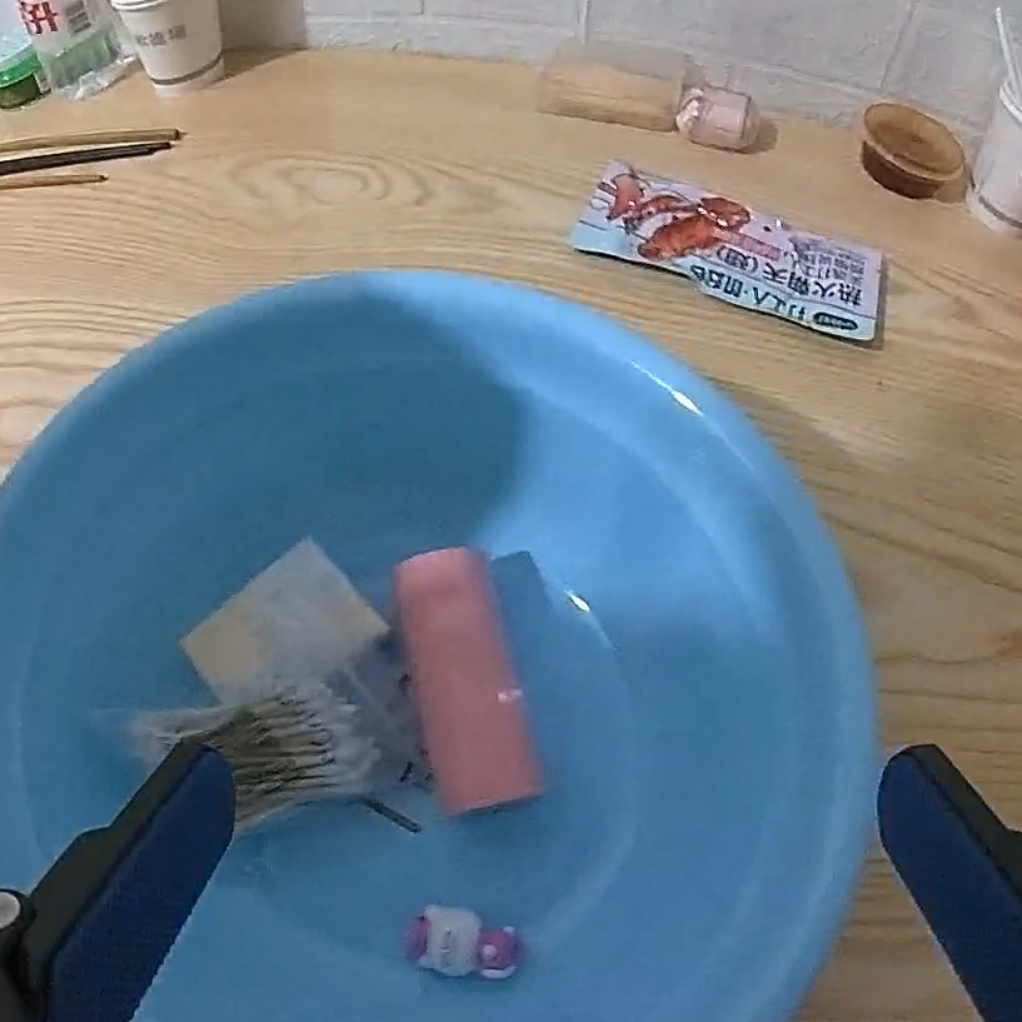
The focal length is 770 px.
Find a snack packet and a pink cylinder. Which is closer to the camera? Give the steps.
Snack packet: pixel (729, 244), depth ≈ 34.5 cm
Pink cylinder: pixel (465, 684), depth ≈ 23.6 cm
Compare the depths: 23.6 < 34.5
Answer: pink cylinder
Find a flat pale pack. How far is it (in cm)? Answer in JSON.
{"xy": [279, 621], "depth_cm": 23.9}
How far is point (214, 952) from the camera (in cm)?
18.7
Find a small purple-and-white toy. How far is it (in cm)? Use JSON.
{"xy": [459, 946], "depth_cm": 20.3}
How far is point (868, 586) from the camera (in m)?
0.274
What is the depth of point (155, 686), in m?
0.240
